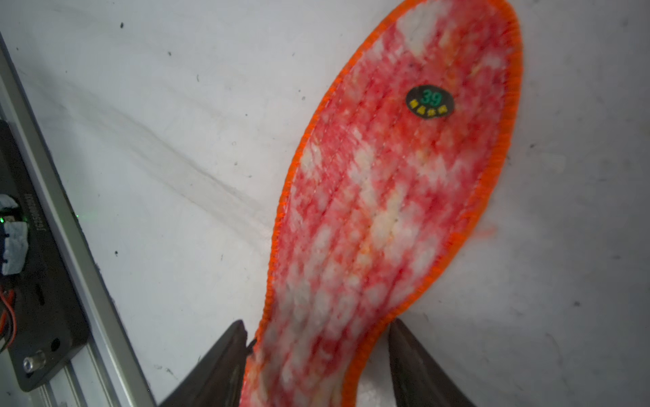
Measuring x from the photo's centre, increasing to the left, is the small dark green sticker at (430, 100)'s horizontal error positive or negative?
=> negative
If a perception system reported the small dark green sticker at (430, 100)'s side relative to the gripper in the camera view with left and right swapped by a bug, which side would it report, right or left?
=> left
